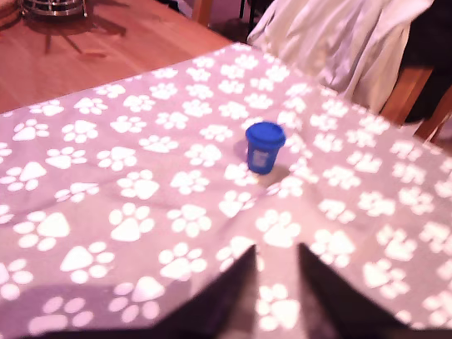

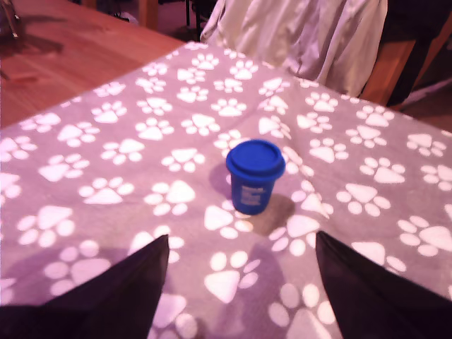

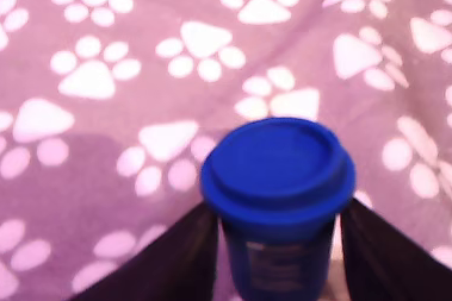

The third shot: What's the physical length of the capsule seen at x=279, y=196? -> 4.6 centimeters
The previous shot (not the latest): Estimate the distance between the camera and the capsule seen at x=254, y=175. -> 18.2 centimeters
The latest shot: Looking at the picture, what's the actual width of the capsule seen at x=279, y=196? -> 3.0 centimeters
